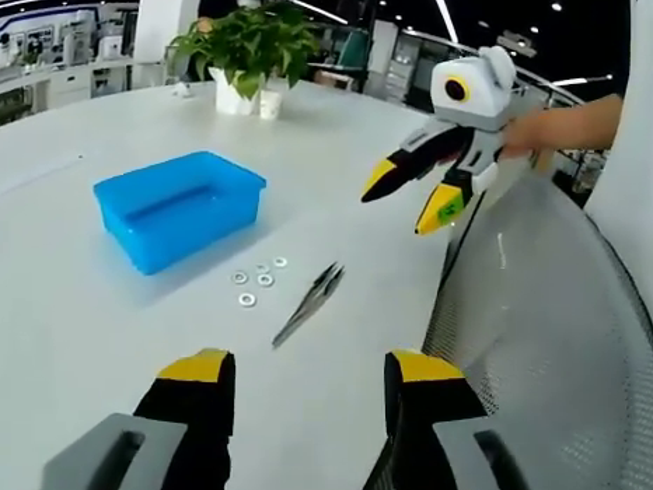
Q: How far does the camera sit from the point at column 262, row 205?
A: 38 centimetres
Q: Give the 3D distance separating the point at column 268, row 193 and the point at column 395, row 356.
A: 34 centimetres
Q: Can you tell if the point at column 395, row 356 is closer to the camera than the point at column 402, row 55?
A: yes
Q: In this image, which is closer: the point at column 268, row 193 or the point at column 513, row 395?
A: the point at column 513, row 395
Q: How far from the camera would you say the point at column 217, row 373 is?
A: 9 centimetres
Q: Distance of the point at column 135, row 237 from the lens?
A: 20 centimetres
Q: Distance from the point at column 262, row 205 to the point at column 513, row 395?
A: 35 centimetres
